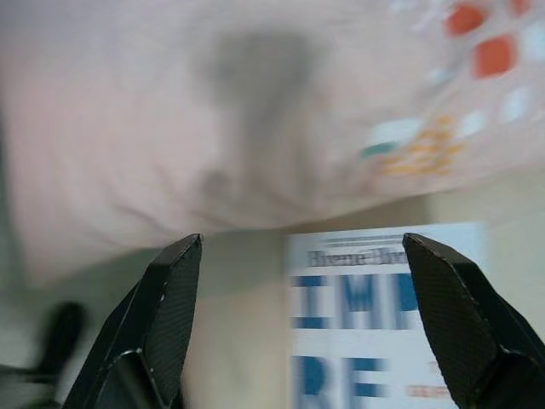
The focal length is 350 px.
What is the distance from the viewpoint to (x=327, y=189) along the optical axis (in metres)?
0.244

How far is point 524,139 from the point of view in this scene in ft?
0.852

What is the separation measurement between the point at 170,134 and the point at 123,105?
3.0 cm

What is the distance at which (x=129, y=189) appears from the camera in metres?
0.213

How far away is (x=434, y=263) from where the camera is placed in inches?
3.63

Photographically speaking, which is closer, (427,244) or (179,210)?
(427,244)

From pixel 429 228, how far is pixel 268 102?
0.150 metres

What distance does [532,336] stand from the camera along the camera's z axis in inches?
2.68

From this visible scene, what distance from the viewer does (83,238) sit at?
234 millimetres

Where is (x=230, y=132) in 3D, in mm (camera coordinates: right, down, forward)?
(-24, -40, 207)

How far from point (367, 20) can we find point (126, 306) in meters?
0.210

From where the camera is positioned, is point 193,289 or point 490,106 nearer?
point 193,289

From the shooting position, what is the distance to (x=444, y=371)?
86mm

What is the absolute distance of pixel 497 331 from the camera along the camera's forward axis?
0.069 metres

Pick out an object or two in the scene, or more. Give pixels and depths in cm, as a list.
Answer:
- booklet [374, 314]: 23.5 cm
- pillow [255, 110]: 20.6 cm

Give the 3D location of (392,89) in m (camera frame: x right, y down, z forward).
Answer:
(0.076, -0.068, 0.216)

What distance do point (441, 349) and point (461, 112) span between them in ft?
0.632
